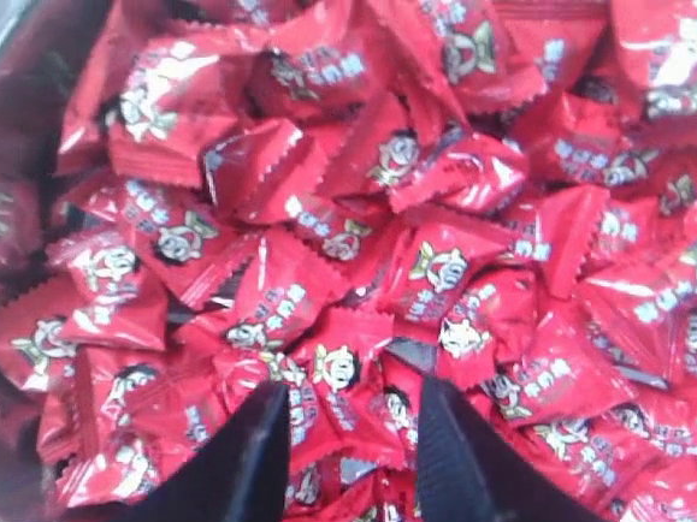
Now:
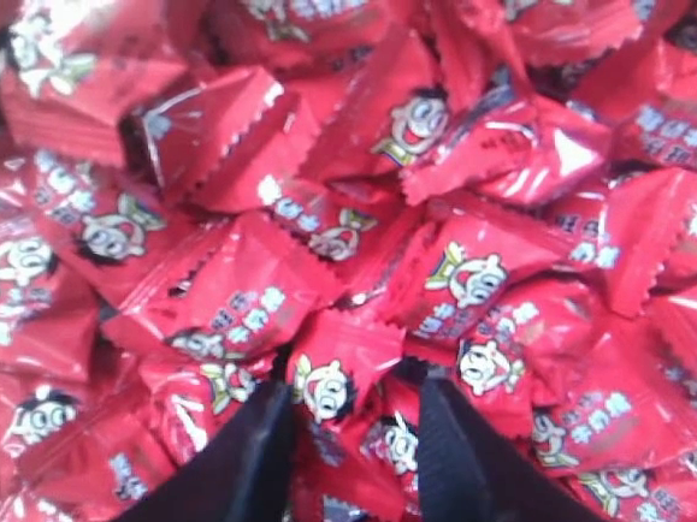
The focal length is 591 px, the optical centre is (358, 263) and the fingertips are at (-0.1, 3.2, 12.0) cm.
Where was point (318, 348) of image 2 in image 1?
[330, 336]
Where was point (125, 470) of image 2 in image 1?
[195, 419]
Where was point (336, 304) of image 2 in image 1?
[343, 299]
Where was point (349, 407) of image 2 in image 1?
[356, 378]
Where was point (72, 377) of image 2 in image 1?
[154, 346]
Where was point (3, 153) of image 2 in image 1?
[100, 183]
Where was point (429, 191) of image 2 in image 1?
[407, 203]
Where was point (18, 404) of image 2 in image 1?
[115, 375]
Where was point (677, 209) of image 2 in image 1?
[590, 215]
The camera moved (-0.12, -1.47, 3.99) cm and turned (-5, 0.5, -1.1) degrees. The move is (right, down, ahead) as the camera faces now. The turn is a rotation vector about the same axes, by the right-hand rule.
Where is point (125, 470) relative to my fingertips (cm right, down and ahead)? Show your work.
Same point in image 1: (195, 419)
Lens distortion: small
With the camera's turn undone = (195, 419) rotated by (5, -0.5, 1.1) degrees = (190, 362)
Disparity in y = 362 - 470 = -108 px
Pixels from centre = 362 - 263 = 99 px
Depth = (focal length * move down - pixels from centre * move ahead) / disparity = (591 * (-1.47) - 99 * 3.99) / (-108) = (-868.77 - 395.01) / (-108) = -1263.78 / (-108) = 11.7 cm
Right of the camera = (x - centre x) * depth / focal length = (125 - 358) * 11.7 / 591 = -4.6 cm
Down from the camera = (y - centre y) * depth / focal length = (470 - 263) * 11.7 / 591 = 4.1 cm
Offset = (right, down, depth) - fingertips = (-4.6, 4.1, 11.7) - (-0.1, 3.2, 12.0) = (-4.5, 0.9, -0.3) cm
Between the fingers? maybe
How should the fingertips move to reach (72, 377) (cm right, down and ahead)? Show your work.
Same point in image 1: (154, 346)
Lens distortion: small
With the camera's turn undone = (154, 346) rotated by (5, -0.5, 1.1) degrees = (149, 290)
Disparity in y = 290 - 377 = -87 px
Pixels from centre = 290 - 263 = 27 px
Depth = (focal length * move down - pixels from centre * move ahead) / disparity = (591 * (-1.47) - 27 * 3.99) / (-87) = (-868.77 - 107.73) / (-87) = -976.5 / (-87) = 11.2 cm
Right of the camera = (x - centre x) * depth / focal length = (72 - 358) * 11.2 / 591 = -5.4 cm
Down from the camera = (y - centre y) * depth / focal length = (377 - 263) * 11.2 / 591 = 2.2 cm
Offset = (right, down, depth) - fingertips = (-5.4, 2.2, 11.2) - (-0.1, 3.2, 12.0) = (-5.3, -1.0, -0.8) cm
Between the fingers? no
